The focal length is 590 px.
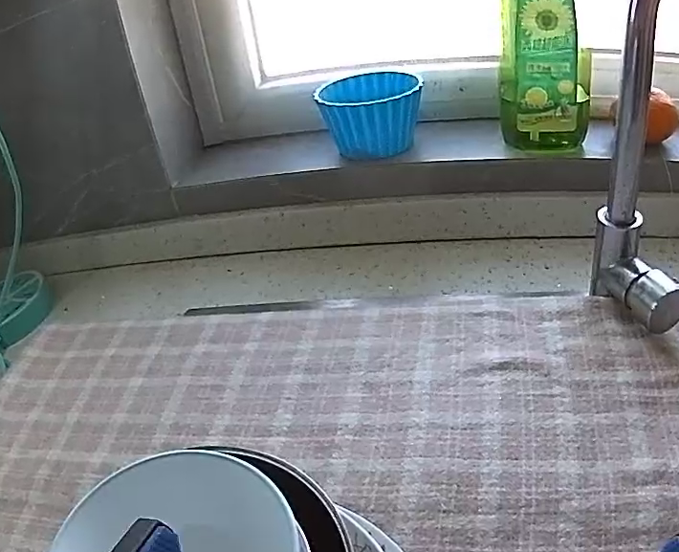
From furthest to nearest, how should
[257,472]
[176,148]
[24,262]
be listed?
1. [24,262]
2. [176,148]
3. [257,472]

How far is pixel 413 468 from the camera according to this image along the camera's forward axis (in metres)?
0.353

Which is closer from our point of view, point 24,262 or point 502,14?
point 502,14

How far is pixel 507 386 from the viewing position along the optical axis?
1.301 ft

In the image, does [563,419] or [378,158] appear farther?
[378,158]

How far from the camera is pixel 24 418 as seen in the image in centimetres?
46.3

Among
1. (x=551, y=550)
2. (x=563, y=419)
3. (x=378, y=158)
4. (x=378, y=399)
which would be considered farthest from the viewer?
(x=378, y=158)

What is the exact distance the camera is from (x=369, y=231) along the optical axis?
0.623 meters

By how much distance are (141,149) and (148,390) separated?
0.287 m

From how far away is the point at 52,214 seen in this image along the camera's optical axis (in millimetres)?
688

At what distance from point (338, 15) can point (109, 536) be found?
1.985 ft

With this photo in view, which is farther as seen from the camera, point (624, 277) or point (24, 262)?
point (24, 262)

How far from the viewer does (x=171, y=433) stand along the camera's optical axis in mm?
417

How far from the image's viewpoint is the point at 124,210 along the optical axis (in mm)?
670

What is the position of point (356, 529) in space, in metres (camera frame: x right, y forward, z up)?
(0.006, 0.273, -0.124)

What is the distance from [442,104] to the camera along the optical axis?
0.659 meters

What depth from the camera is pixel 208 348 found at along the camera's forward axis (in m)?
0.490

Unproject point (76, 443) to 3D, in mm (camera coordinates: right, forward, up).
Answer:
(-214, 427, -125)

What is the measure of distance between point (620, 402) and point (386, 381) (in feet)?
0.548

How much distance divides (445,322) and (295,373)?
125 mm

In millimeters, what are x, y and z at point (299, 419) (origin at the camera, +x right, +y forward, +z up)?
(-29, 408, -100)

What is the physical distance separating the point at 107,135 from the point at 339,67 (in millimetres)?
278

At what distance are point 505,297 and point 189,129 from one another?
1.379 feet
